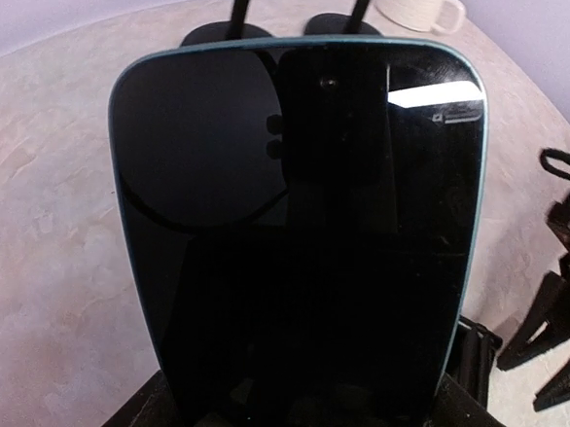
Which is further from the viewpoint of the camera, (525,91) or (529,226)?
(525,91)

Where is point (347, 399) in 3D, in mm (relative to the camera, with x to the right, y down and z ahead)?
(15, 44, 73)

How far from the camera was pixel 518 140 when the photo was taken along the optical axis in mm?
381

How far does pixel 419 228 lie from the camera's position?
0.065m

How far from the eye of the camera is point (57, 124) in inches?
10.29

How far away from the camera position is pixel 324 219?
0.219 ft

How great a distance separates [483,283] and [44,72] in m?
0.489

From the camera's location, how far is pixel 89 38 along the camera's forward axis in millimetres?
324

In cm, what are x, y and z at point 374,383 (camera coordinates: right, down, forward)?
(2.1, 4.1, 7.4)

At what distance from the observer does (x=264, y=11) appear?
1.314 feet

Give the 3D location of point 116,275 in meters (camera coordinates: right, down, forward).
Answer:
(-0.115, 0.042, 0.213)

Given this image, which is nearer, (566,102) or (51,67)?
(51,67)

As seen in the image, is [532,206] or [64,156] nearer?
[64,156]

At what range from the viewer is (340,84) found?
0.198 ft

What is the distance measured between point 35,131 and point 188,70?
28.8 cm

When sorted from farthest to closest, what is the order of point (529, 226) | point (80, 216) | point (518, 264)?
point (529, 226)
point (518, 264)
point (80, 216)

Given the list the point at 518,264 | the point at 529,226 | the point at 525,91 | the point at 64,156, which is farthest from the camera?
the point at 525,91

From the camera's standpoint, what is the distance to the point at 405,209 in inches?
2.53

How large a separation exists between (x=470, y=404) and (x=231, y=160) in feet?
0.270

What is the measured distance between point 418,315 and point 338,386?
1.03 inches

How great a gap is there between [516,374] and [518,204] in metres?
0.188

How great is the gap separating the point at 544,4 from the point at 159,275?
2.581 ft

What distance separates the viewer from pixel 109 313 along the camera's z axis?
200 mm
